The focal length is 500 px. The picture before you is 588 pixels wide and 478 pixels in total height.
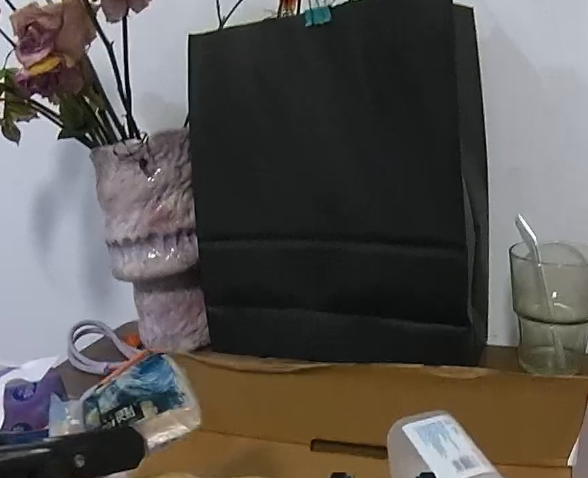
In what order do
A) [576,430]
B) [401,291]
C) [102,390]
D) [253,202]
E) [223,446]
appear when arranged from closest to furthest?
[102,390], [576,430], [223,446], [401,291], [253,202]

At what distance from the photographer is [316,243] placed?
41.7 centimetres

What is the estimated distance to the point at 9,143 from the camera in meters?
0.79

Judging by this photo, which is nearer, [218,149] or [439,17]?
[439,17]

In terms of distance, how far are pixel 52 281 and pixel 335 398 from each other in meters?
0.67

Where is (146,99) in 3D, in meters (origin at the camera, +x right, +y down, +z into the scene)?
(-0.189, -0.184, 0.611)

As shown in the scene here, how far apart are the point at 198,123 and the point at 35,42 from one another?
17.6 cm

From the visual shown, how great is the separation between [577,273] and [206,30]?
46.2cm

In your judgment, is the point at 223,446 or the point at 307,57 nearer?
the point at 223,446

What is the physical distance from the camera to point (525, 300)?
384mm

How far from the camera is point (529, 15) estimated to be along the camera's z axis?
1.270 feet

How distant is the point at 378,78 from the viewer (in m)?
0.36

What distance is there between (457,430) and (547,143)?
0.29 m

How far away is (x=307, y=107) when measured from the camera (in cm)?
40.1

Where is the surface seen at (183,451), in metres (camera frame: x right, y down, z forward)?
(-0.088, 0.156, 0.354)

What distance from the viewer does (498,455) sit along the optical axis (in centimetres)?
28.0

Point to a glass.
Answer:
[557,305]

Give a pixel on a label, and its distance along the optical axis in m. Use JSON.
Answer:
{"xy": [449, 454], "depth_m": 0.211}

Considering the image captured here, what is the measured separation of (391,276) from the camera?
0.39 metres
